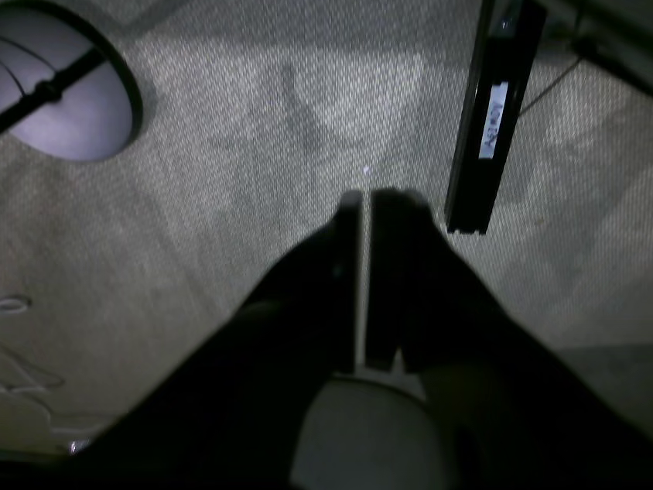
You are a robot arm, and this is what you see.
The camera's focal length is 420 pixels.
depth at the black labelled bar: 57 centimeters.
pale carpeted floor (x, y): <228, 199>
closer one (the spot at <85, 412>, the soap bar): Not in frame.
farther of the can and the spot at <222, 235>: Not in frame.
